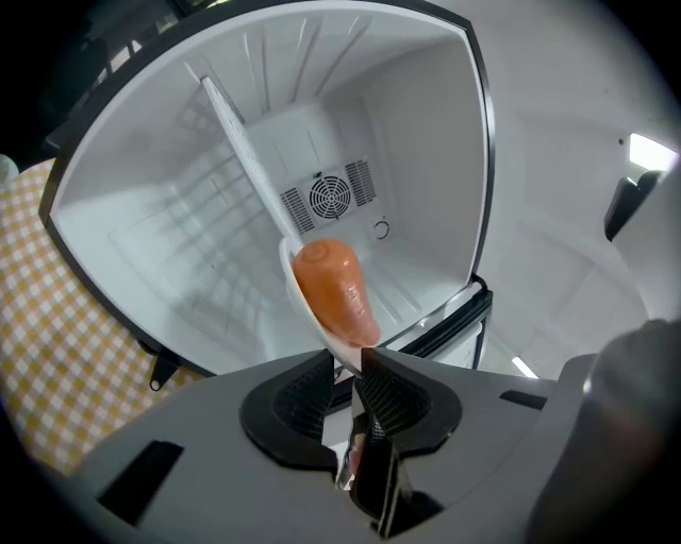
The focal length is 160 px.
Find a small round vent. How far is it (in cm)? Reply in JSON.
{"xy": [330, 196], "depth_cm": 28.6}
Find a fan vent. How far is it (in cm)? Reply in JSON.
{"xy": [358, 170], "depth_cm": 28.4}
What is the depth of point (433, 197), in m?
0.23
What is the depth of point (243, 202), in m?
0.24
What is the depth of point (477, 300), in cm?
24.1
